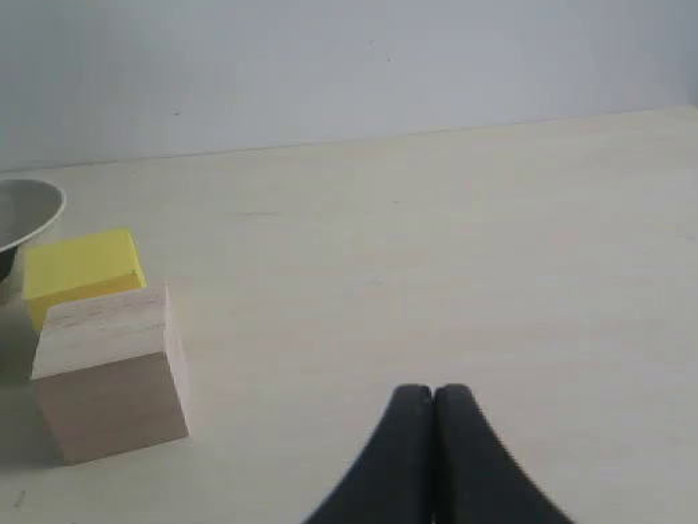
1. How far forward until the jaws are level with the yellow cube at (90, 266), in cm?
26.2 centimeters
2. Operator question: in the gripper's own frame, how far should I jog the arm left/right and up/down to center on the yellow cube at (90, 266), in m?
Left 0.195 meters / down 0.071 meters
